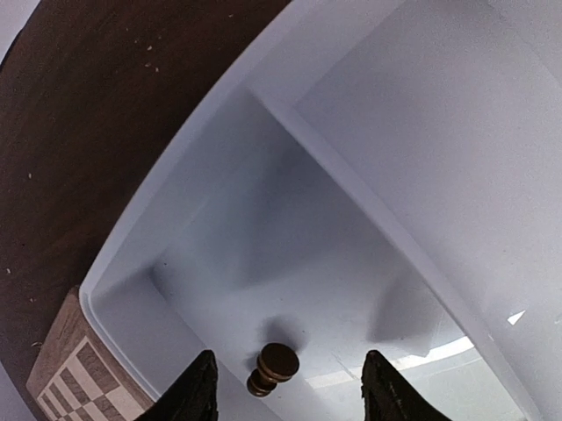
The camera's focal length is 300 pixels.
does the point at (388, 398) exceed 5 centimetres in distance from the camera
Yes.
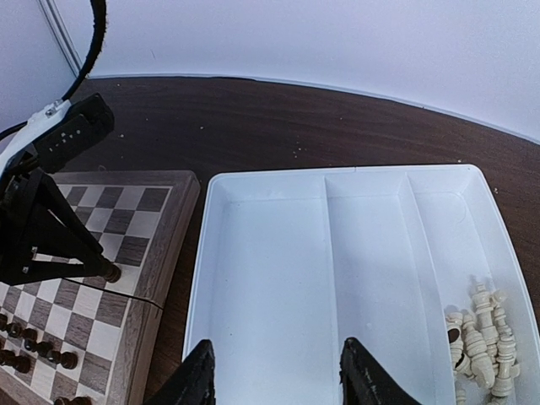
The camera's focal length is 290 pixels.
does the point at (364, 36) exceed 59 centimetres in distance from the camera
No.
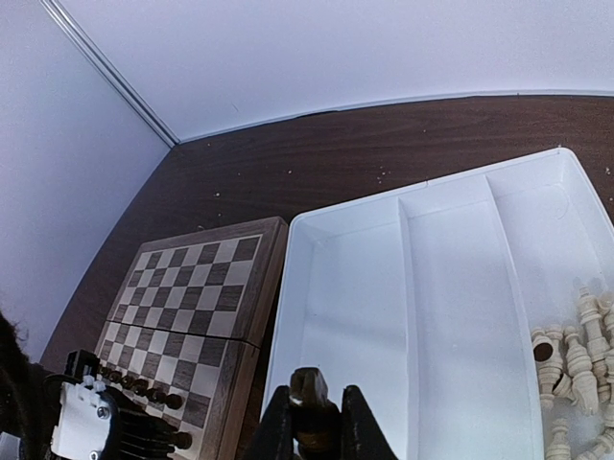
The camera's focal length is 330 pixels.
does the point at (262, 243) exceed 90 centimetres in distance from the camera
No.
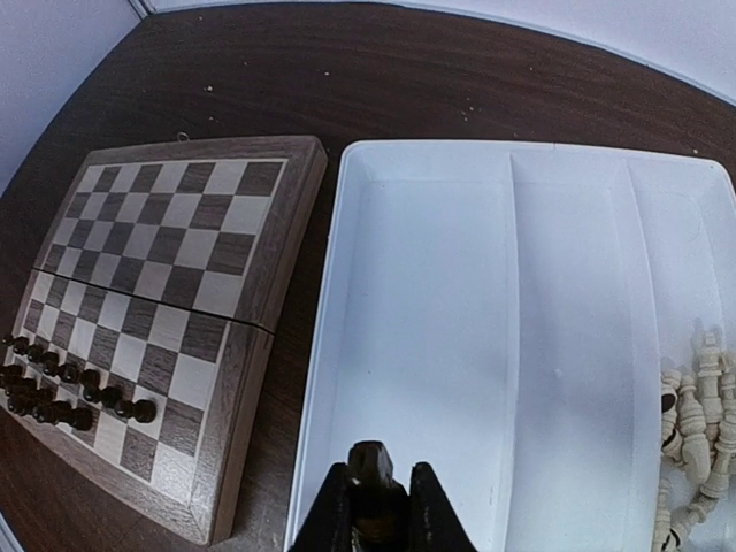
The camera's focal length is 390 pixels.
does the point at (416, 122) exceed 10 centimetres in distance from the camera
Yes.
